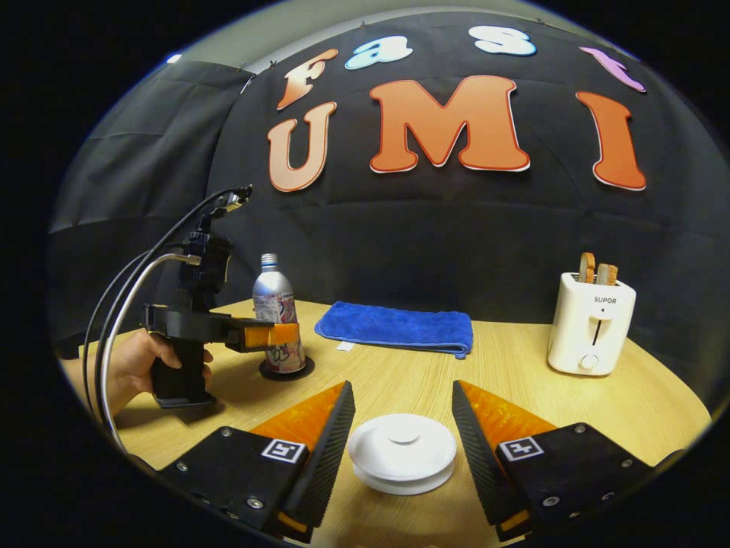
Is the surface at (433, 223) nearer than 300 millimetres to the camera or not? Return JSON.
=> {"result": false}
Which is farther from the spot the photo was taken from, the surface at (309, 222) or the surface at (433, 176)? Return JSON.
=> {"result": "surface at (309, 222)"}
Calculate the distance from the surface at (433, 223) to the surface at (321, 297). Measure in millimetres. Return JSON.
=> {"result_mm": 397}
